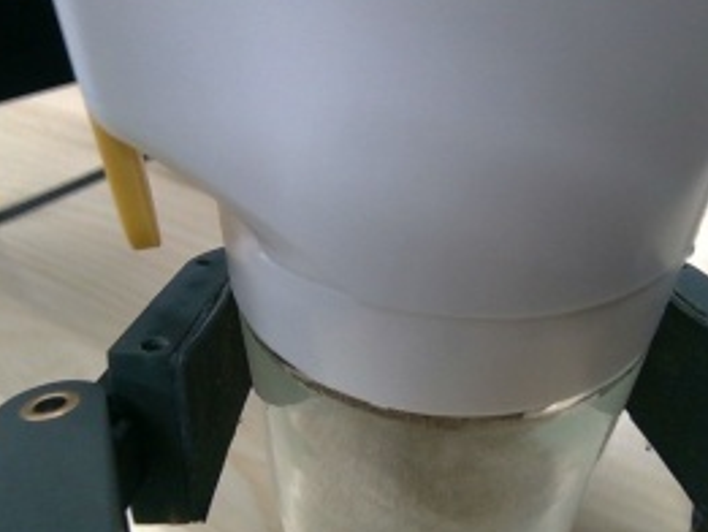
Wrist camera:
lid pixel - (440, 123)
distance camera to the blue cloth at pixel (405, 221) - no blue cloth in this image
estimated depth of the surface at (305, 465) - 7.3 cm
